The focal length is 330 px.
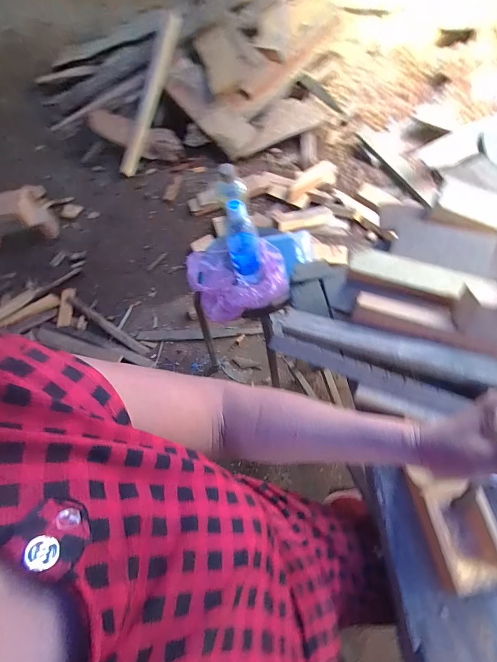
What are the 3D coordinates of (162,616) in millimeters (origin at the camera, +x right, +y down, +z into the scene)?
(-42, 145, 157)

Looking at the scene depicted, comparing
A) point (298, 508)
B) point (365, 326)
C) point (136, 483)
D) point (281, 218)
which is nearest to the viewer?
point (136, 483)

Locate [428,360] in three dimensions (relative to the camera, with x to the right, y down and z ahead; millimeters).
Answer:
(240, 41, 408)

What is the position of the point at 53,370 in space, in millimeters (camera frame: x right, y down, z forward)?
(-113, 26, 207)

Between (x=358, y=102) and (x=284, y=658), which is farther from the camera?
(x=358, y=102)

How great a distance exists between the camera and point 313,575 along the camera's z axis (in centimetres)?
31.8

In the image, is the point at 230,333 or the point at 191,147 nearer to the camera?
the point at 230,333

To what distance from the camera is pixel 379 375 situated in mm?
423

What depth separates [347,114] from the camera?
220.7cm

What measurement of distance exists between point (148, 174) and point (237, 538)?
211.4 centimetres

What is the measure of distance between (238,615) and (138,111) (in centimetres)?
263.0

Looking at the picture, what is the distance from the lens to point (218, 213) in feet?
5.43

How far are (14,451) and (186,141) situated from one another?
2.08m

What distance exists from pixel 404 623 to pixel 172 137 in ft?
7.18

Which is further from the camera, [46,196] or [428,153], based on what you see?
[46,196]

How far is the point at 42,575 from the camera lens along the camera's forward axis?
0.14 metres

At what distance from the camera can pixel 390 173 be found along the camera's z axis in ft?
5.97

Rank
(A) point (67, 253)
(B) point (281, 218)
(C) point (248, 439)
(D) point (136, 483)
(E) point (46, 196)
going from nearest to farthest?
(D) point (136, 483) < (C) point (248, 439) < (B) point (281, 218) < (A) point (67, 253) < (E) point (46, 196)

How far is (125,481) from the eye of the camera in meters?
0.19

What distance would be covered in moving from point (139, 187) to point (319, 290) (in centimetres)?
173.5

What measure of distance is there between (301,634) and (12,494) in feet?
0.87

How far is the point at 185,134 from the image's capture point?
1931 millimetres

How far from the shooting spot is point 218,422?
31.1 cm
